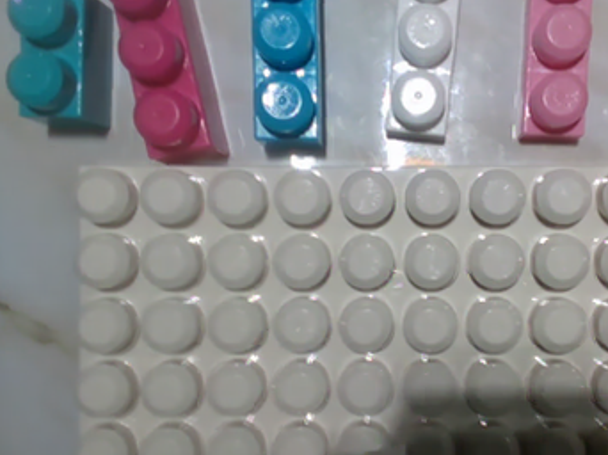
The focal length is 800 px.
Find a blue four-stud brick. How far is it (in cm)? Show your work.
Position in the image: (276, 114)
Edge pixels: (254, 47), (320, 46)
Apparent span = √((320 - 254)² + (47 - 46)²) = 66 px
Physical span ≈ 3.2 cm
Depth = focal length × physical span / apparent span = 800 × 3.2 / 66 = 38.8 cm
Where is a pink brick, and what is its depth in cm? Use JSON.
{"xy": [176, 116], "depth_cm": 36.8}
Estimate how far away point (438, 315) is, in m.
0.391
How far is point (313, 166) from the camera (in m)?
0.424
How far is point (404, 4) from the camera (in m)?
0.402
